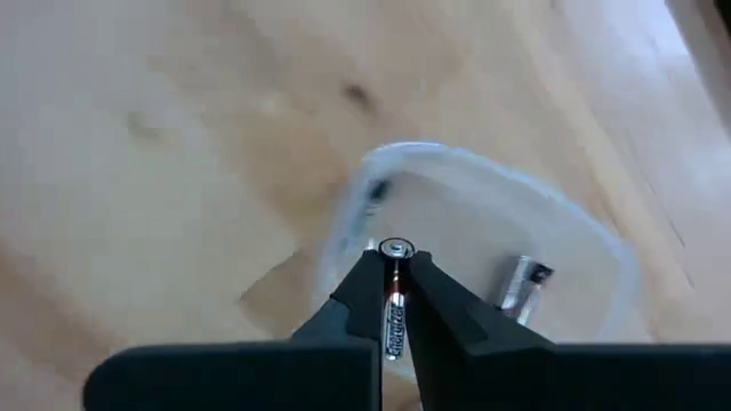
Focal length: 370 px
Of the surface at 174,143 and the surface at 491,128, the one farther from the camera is the surface at 491,128.
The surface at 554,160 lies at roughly 8.8 inches from the camera.
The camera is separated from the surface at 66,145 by 6.9 inches.
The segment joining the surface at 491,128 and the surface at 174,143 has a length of 6.8 inches.
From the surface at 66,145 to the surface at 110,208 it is 1.4 inches.
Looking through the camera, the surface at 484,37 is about 8.1 inches away.
